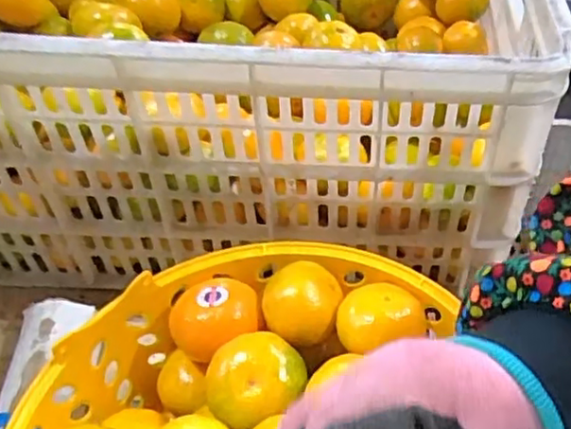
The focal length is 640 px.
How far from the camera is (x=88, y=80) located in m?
0.519

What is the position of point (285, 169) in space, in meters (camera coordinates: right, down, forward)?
(0.004, -0.040, 0.574)

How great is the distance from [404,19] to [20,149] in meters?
0.465

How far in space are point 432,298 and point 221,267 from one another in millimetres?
166

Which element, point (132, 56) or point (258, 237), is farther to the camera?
point (258, 237)

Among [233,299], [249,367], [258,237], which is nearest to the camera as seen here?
[249,367]

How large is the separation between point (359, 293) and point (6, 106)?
0.326 meters

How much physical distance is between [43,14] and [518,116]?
48.9cm

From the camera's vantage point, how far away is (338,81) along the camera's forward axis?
0.488 m

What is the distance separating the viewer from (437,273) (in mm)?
672

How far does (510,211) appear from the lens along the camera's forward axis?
58.9 cm

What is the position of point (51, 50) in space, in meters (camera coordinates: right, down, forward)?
(-0.164, -0.118, 0.503)

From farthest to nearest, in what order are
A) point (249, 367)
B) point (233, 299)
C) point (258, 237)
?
point (258, 237) → point (233, 299) → point (249, 367)

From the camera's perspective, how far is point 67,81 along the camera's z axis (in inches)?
20.65

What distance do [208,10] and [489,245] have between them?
42.9cm

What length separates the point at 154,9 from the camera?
75.7 cm

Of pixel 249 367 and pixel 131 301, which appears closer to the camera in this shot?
pixel 249 367

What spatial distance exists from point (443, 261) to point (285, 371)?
0.903 ft

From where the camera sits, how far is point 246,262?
1.700 ft

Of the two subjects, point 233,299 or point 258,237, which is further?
point 258,237

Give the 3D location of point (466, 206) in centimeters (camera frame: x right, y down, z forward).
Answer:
(17.3, -0.7, 59.0)

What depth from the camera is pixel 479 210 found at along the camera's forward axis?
1.930 ft

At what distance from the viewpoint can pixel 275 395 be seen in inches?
17.07
